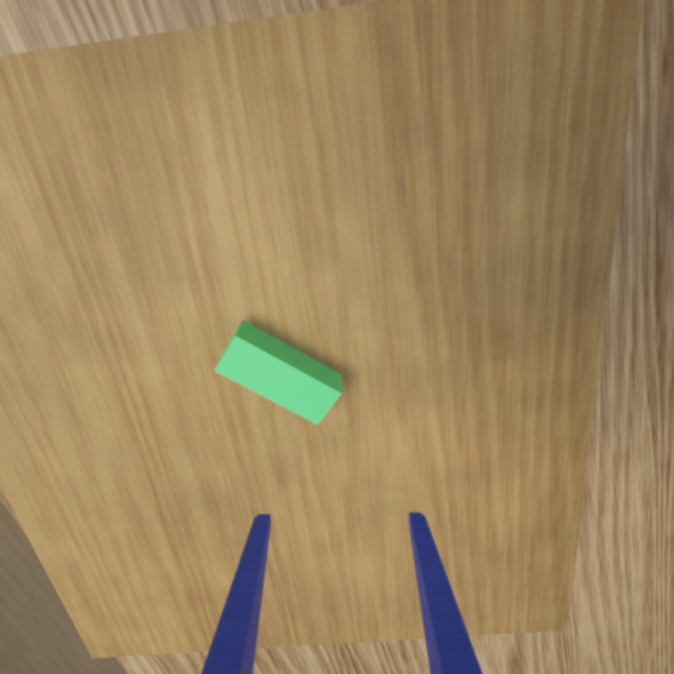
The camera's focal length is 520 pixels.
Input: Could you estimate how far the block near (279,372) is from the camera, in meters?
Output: The block near (279,372) has a depth from the camera of 0.212 meters.
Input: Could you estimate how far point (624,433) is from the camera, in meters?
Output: Point (624,433) has a depth from the camera of 0.242 meters.
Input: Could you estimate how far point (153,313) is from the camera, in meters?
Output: Point (153,313) has a depth from the camera of 0.218 meters.
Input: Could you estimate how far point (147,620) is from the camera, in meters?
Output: Point (147,620) has a depth from the camera of 0.308 meters.
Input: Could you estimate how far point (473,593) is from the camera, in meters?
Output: Point (473,593) has a depth from the camera of 0.293 meters.
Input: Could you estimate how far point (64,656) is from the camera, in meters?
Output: Point (64,656) has a depth from the camera of 1.458 meters.
